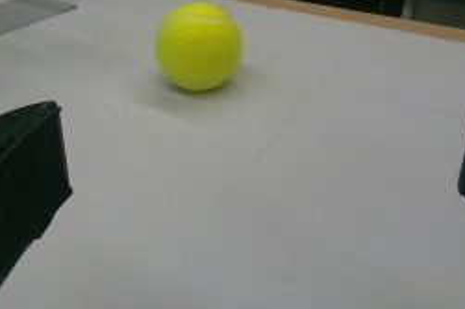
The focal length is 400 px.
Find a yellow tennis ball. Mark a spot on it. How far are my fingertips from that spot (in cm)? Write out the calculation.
Where the fingertips would meet: at (260, 127), depth ≈ 11.2 cm
Yellow tennis ball: at (199, 45), depth ≈ 27.7 cm
Forward = object depth − fingertip depth = 27.7 − 11.2 = 16.5 cm
Right of the fingertips ≈ -2.9 cm
Down from the fingertips ≈ -4.6 cm
Total distance = √(forward² + right² + down²) = √(16.5² + (-2.9)² + (-4.6)²) = 17.4 cm
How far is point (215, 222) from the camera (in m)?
0.20
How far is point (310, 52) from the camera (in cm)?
37.7
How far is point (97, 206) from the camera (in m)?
0.21
